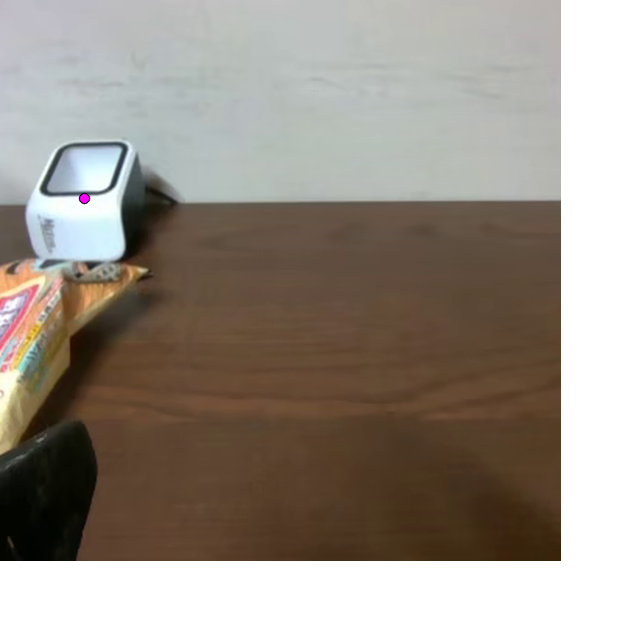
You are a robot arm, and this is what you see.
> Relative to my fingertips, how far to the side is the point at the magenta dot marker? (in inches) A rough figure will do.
9 to the left
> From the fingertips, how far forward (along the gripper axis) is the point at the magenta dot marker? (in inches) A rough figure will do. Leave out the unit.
15
